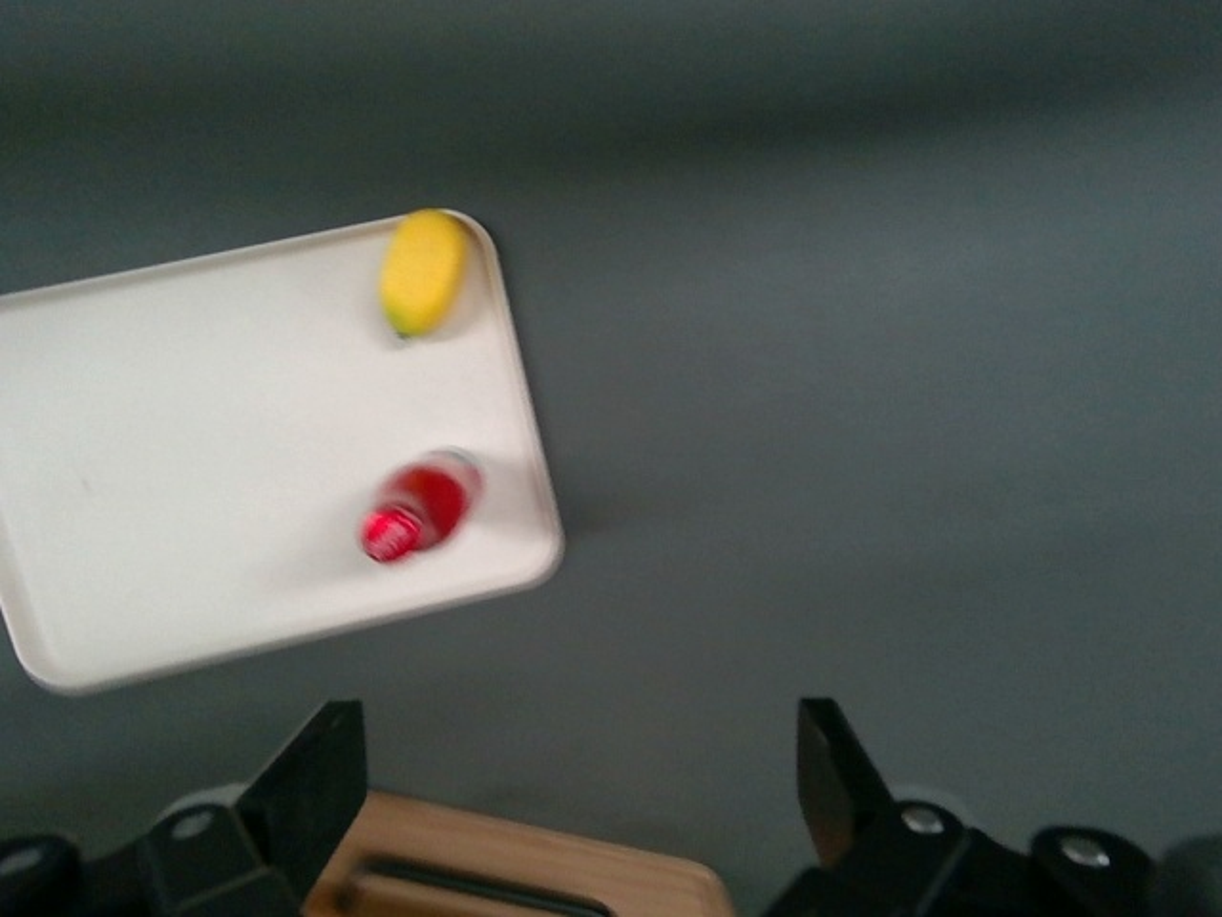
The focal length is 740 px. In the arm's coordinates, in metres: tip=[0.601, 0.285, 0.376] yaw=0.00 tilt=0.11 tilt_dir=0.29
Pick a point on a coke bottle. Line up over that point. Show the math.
Coke bottle: pixel (417, 509)
Spot straight below the gripper: (553, 485)
Gap right in the picture: about -0.077 m
Gap up in the picture: about 0.004 m
Picture right, in the arm's axes = (cos(yaw), sin(yaw)) = (cos(0.00), sin(0.00)) = (1.000, 0.000)
Picture up, in the arm's axes = (-sin(yaw), cos(yaw)) = (0.000, 1.000)
Move = gap right * picture right + gap up * picture up = -0.077 * (1.000, 0.000) + 0.004 * (0.000, 1.000) = (-0.077, 0.004) m
New position = tip + move = (0.601, 0.285) + (-0.077, 0.004) = (0.524, 0.289) m
Distance to move = sqrt((-0.077)^2 + 0.004^2) = 0.077 m
Lined up before moving (within 0.02 m)? 0.077 >= 0.02, so no
